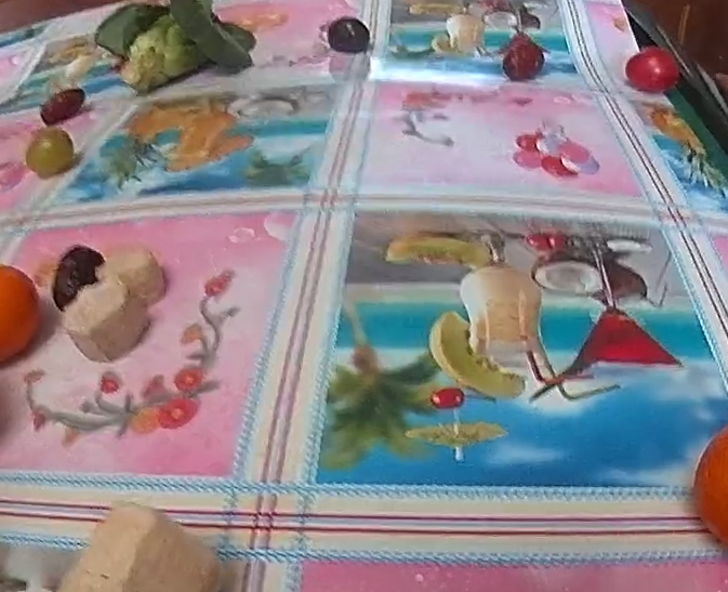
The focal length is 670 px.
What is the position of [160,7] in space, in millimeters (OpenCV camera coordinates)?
(-134, -196, 398)

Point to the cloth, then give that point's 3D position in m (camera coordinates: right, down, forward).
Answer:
(512,376), at (0.043, 0.023, 0.191)

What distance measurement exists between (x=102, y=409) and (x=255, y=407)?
0.161ft

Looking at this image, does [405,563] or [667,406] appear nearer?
[405,563]

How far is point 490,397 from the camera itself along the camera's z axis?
184mm

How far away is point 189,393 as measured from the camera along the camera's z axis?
0.632 feet

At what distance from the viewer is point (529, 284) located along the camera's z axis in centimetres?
22.4

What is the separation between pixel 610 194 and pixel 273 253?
5.68 inches

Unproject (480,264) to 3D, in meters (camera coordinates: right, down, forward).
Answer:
(0.041, -0.012, 0.234)

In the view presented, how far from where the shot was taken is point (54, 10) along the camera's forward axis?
1.191 m

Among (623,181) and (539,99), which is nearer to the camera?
(623,181)

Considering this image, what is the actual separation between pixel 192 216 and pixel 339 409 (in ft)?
0.411

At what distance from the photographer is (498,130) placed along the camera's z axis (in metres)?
0.323

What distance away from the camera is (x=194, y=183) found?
0.294 m

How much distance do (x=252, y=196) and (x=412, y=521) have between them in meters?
0.169

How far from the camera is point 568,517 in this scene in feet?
0.497

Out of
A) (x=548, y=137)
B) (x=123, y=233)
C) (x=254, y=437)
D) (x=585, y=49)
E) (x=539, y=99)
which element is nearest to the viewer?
(x=254, y=437)

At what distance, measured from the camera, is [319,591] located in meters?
0.140
